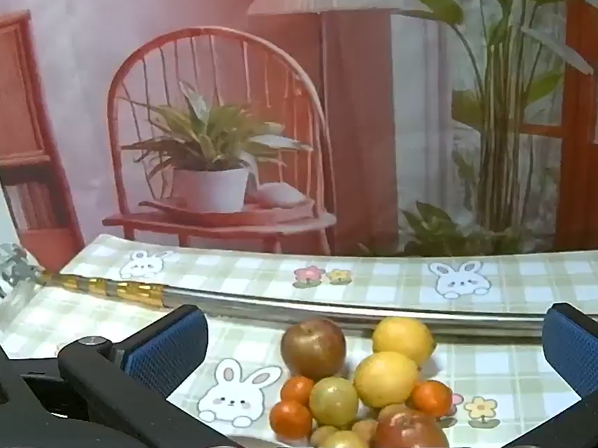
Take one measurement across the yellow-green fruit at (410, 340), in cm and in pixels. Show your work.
Real span ~ 6.2 cm
Endpoints: (375, 329), (435, 348)
Span in pixels = sqrt((435 - 375)**2 + (348 - 329)**2) = 63 px
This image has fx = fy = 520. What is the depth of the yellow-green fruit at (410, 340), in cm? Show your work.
Distance = focal length * real span / span in pixels = 520 * 6.2 / 63 = 51.2 cm
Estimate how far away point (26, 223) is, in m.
0.94
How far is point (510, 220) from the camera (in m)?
0.89
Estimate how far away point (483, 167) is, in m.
0.86
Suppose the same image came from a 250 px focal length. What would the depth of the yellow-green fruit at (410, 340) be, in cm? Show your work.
Distance = focal length * real span / span in pixels = 250 * 6.2 / 63 = 24.6 cm
